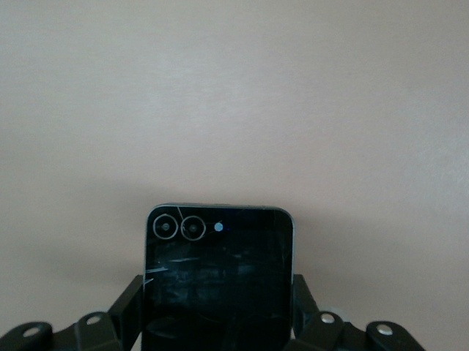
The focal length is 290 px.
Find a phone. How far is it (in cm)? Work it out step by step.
Pixel: (218, 274)
Edge pixels: (143, 276), (291, 281)
Apparent size = √((291 − 143)² + (281 − 276)²) = 148 px
Actual size ≈ 7.4 cm
Depth = focal length × actual size / apparent size = 290 × 7.4 / 148 = 14.5 cm
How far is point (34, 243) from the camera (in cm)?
23.8
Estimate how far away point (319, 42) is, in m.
0.224
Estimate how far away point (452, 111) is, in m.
0.230
